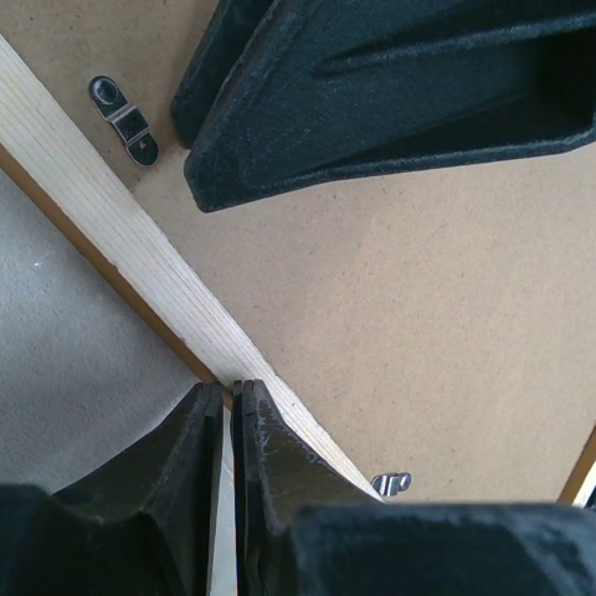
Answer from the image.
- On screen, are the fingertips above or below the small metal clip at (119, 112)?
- below
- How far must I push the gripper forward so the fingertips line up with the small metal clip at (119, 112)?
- 38 mm
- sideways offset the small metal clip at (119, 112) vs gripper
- 25 mm to the left
